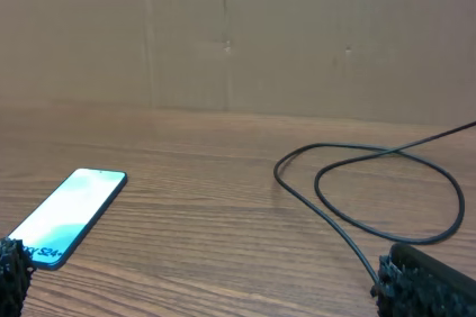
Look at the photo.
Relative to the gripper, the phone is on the left.
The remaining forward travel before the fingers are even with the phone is 22 cm.
